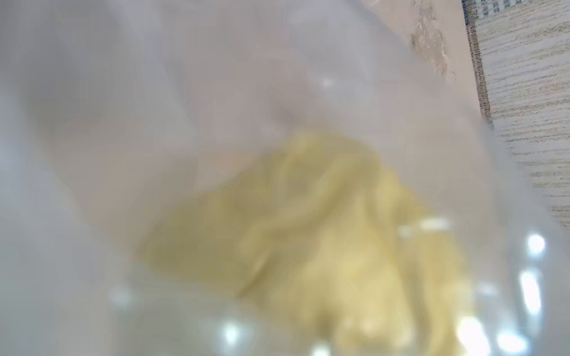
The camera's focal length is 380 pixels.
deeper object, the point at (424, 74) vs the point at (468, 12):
The point at (468, 12).
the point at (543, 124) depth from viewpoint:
0.524 m.
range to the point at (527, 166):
0.549 m.
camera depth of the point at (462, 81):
0.490 m.
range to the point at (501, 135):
0.566 m.
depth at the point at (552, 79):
0.504 m.
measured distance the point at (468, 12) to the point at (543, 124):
0.181 m.
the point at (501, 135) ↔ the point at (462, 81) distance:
0.130 m.
